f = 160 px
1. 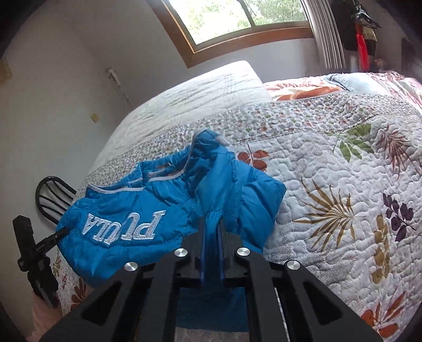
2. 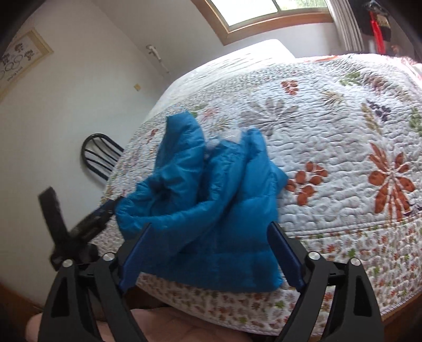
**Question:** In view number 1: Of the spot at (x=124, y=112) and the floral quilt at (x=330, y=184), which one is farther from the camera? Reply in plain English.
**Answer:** Ranking the floral quilt at (x=330, y=184) and the spot at (x=124, y=112) by depth, the farther comes out as the spot at (x=124, y=112).

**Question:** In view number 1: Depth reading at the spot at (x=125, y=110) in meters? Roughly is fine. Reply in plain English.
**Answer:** The distance between the lens and the spot at (x=125, y=110) is 1.7 meters.

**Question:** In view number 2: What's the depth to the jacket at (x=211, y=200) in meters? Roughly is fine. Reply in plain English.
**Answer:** Relative to the camera, the jacket at (x=211, y=200) sits at a depth of 0.2 meters.

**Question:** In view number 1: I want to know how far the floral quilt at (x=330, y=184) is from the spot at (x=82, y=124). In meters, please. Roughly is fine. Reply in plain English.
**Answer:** The distance separating the floral quilt at (x=330, y=184) and the spot at (x=82, y=124) is roughly 1.9 meters.

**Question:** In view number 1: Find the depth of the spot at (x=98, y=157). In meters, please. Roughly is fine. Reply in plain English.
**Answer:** The z-distance from the camera to the spot at (x=98, y=157) is 0.8 meters.

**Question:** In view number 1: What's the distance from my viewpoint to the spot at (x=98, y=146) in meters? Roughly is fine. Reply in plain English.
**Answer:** Relative to the camera, the spot at (x=98, y=146) sits at a depth of 1.4 meters.

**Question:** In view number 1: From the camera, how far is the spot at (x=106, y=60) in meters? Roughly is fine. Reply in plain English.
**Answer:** From the look of it, the spot at (x=106, y=60) is 1.2 meters from the camera.

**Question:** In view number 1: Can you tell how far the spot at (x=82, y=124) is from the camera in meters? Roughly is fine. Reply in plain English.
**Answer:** The distance from the camera to the spot at (x=82, y=124) is 1.2 meters.

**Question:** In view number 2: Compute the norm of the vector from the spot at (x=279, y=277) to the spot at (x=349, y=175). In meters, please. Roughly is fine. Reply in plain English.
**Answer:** From the spot at (x=279, y=277) to the spot at (x=349, y=175) it is 0.2 meters.

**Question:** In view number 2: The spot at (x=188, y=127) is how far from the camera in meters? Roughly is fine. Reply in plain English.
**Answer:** The distance from the camera to the spot at (x=188, y=127) is 0.2 meters.

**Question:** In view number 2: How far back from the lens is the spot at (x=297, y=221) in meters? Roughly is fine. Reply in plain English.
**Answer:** The spot at (x=297, y=221) appears at a camera distance of 0.2 meters.

